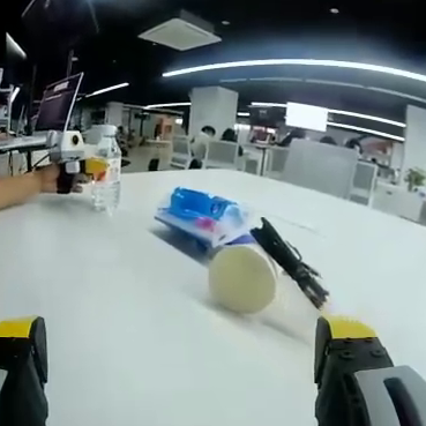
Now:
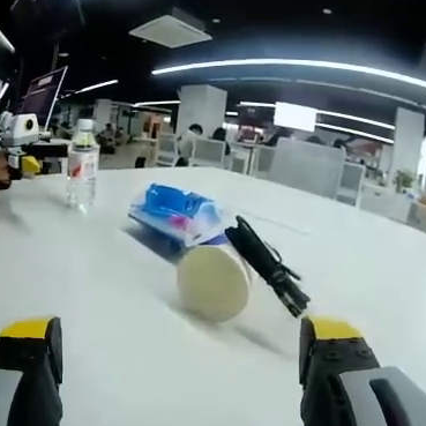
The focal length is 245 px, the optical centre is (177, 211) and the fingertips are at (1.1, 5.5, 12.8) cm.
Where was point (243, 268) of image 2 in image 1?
[270, 265]
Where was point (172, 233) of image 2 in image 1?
[199, 234]
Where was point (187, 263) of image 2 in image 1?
[217, 263]
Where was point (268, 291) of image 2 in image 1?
[293, 285]
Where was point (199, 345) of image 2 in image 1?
[226, 338]
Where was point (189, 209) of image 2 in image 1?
[215, 212]
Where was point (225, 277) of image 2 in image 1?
[254, 274]
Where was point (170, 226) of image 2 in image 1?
[197, 228]
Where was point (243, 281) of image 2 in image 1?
[271, 278]
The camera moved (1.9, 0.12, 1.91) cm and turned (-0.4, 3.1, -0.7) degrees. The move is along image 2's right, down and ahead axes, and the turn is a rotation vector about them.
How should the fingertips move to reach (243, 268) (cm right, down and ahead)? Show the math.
In image 1: (270, 265)
Lens distortion: too large to triangulate
Depth ≈ 19.9 cm
Right of the camera ≈ 5.6 cm
Down from the camera ≈ 4.8 cm
From the fingertips = (right, down, depth) - fingertips = (5.6, 4.8, 19.9) - (1.1, 5.5, 12.8) = (4.5, -0.7, 7.1) cm
Would the fingertips close on that exact spot? no
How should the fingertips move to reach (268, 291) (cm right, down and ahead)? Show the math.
In image 1: (293, 285)
Lens distortion: too large to triangulate
Depth ≈ 27.1 cm
Right of the camera ≈ 11.0 cm
Down from the camera ≈ 9.7 cm
From the fingertips = (right, down, depth) - fingertips = (11.0, 9.7, 27.1) - (1.1, 5.5, 12.8) = (9.9, 4.2, 14.3) cm
Would the fingertips close on that exact spot? no
